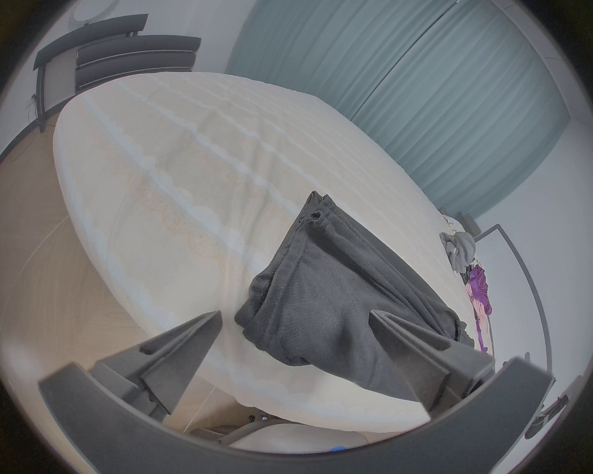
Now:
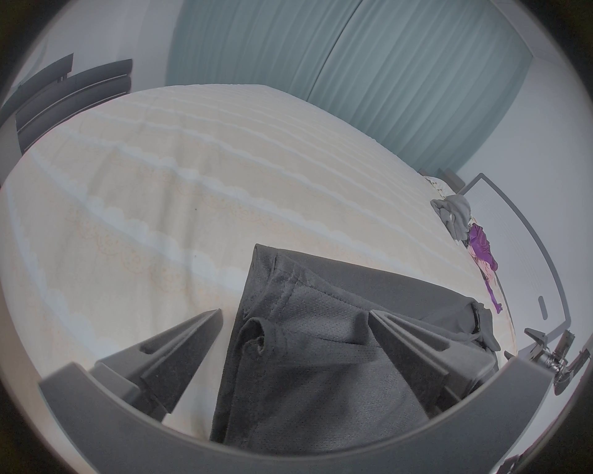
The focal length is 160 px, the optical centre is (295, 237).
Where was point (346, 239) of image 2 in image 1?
[359, 219]
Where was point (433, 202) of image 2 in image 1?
[442, 234]
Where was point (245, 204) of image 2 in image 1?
[302, 176]
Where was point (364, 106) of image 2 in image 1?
[401, 137]
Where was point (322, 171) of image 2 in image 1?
[352, 176]
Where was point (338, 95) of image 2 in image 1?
[380, 121]
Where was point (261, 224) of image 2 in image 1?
[310, 189]
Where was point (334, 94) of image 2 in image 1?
[376, 119]
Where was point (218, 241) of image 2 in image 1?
[285, 188]
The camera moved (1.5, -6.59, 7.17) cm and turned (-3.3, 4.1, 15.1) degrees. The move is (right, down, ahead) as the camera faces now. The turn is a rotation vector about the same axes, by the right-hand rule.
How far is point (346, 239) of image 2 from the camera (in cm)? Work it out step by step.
In image 1: (359, 219)
Lens distortion: small
Corrected for the turn = (359, 219) rotated by (3.3, -4.1, -15.1) degrees = (339, 196)
Disparity in y = 196 - 239 = -43 px
Pixels from centre = 196 - 237 = -41 px
Depth = (focal length · move down - pixels from centre · move ahead) / disparity = (160 · (-6.59) - (-41) · 7.17) / (-43) = (-1054.4 - (-293.97)) / (-43) = -760.43 / (-43) = 17.7 cm
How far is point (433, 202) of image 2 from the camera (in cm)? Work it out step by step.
In image 1: (442, 234)
Lens distortion: too large to triangulate
Depth ≈ 52.3 cm
